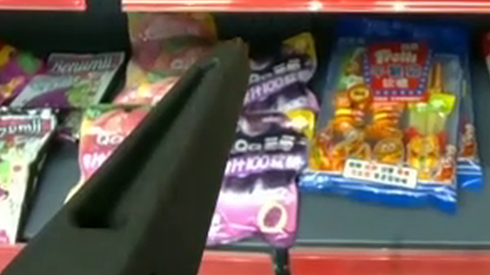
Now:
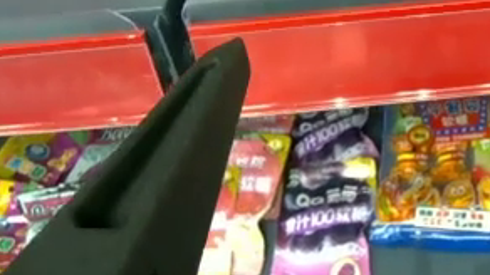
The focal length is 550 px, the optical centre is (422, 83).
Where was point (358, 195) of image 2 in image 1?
[294, 145]
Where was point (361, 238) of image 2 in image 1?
[291, 185]
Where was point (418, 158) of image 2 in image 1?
[355, 114]
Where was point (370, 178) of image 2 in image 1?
[307, 130]
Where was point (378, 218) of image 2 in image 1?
[309, 166]
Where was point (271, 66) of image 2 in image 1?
out of view
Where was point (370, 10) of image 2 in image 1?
out of view
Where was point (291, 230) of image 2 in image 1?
[225, 171]
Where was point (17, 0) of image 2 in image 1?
out of view
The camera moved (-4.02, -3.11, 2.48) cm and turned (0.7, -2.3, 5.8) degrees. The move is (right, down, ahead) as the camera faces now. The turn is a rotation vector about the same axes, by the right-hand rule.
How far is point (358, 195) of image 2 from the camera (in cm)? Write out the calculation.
Match in image 1: (294, 145)
Lens distortion: small
Without the rotation = (294, 145) rotated by (-0.7, 2.3, -5.8) degrees = (324, 163)
Disparity in x = 324 − 358 = -34 px
Pixels from centre = 324 − 422 = -98 px
Depth = (focal length × move right − pixels from centre × move ahead) ÷ disparity = (550 × (-4.02) − (-98) × 2.48) ÷ (-34) = (-2211 − (-243.04)) ÷ (-34) = -1967.96 ÷ (-34) = 57.9 cm
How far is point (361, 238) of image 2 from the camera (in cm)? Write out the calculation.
Match in image 1: (291, 185)
Lens distortion: small
Without the rotation = (291, 185) rotated by (-0.7, 2.3, -5.8) degrees = (325, 203)
Disparity in x = 325 − 361 = -36 px
Pixels from centre = 325 − 422 = -97 px
Depth = (focal length × move right − pixels from centre × move ahead) ÷ disparity = (550 × (-4.02) − (-97) × 2.48) ÷ (-36) = (-2211 − (-240.56)) ÷ (-36) = -1970.44 ÷ (-36) = 54.7 cm
